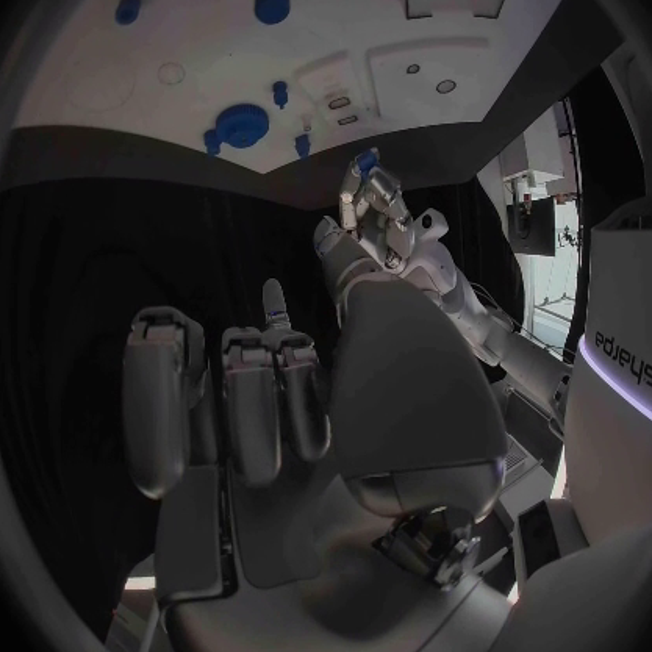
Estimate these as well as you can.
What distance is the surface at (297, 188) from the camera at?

0.489 m

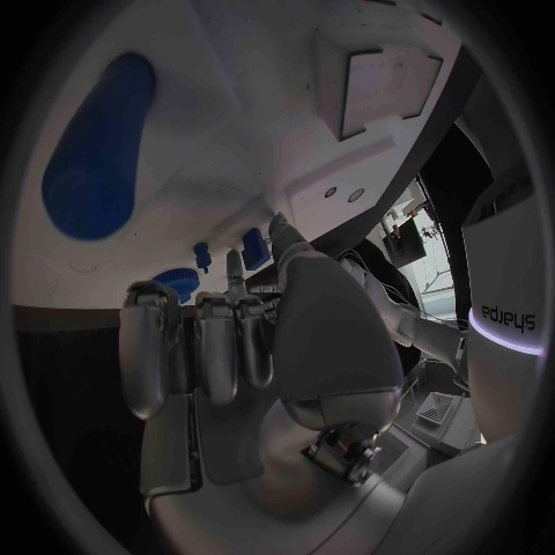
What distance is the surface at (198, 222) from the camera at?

0.105 m

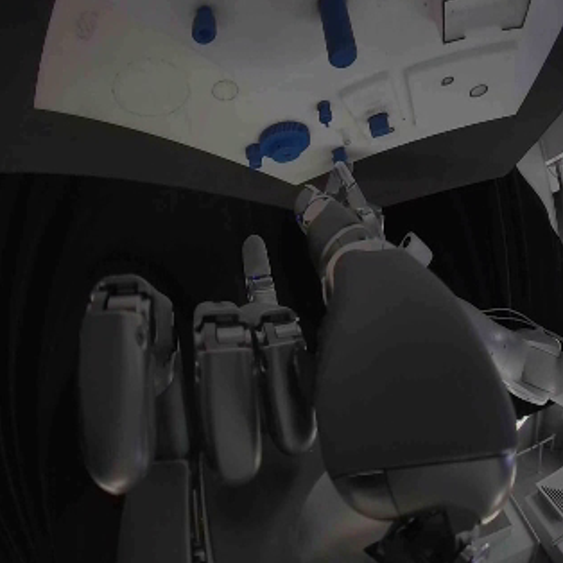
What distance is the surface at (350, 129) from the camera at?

0.272 m

